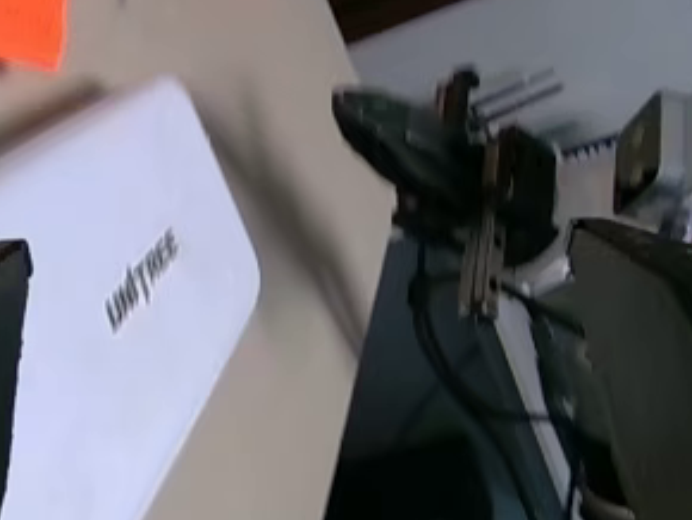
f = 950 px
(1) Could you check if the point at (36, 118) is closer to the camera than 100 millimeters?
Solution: No
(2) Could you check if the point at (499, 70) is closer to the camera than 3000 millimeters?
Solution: Yes
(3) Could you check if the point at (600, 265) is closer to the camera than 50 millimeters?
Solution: No
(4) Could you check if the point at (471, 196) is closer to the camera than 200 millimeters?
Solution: No
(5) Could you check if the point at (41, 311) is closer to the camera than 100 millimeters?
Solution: No
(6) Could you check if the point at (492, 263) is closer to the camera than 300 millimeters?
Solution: No
